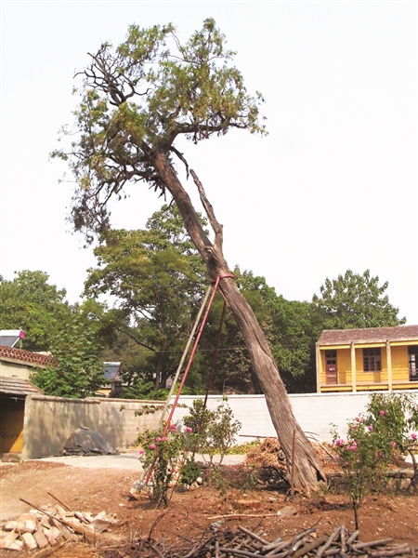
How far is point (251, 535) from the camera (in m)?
6.223
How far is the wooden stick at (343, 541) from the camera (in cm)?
611.5
